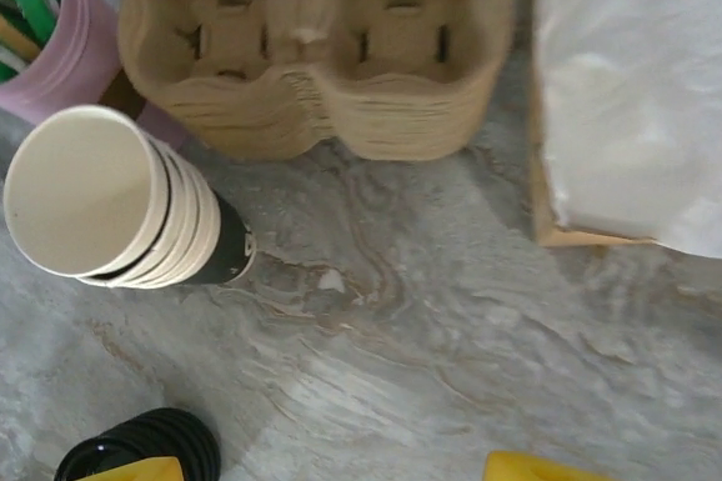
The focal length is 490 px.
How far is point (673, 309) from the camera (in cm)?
33.7
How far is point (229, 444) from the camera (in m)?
0.403
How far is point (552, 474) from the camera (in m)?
0.081
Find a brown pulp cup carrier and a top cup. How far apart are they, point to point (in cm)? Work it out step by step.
Brown pulp cup carrier: at (267, 74), depth ≈ 26.4 cm
Top cup: at (86, 181), depth ≈ 27.0 cm
Difference across the image ≈ 11.7 cm
Depth difference = 27.0 - 26.4 = 0.6 cm
Distance = sqrt(difference across the image^2 + depth difference^2) = sqrt(11.7^2 + 0.6^2) = 11.7 cm
